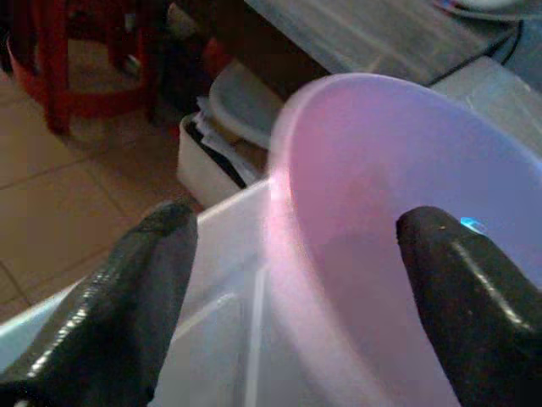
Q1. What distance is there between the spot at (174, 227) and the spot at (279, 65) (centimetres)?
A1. ~28.4 cm.

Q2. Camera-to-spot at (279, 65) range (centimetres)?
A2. ~32.9 cm.

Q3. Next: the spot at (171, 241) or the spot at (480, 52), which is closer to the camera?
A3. The spot at (171, 241).

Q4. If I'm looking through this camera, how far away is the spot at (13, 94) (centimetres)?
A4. ~91.8 cm.

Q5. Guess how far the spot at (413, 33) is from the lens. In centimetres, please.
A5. ~37.8 cm.

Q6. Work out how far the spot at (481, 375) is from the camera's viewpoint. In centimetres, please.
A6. ~6.3 cm.

